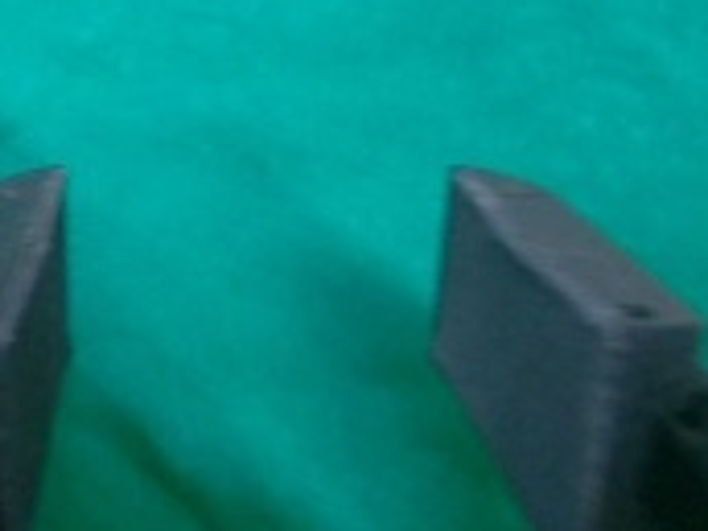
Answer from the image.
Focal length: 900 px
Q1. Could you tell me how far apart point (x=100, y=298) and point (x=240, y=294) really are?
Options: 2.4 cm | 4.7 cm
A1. 2.4 cm

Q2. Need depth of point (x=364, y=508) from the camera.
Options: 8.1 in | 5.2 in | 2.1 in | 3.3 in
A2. 5.2 in

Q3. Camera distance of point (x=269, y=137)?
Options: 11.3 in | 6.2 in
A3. 6.2 in

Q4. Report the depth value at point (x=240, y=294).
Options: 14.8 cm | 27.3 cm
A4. 14.8 cm

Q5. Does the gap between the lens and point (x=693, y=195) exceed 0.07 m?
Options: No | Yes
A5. Yes

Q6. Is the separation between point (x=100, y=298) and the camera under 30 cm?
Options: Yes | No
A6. Yes

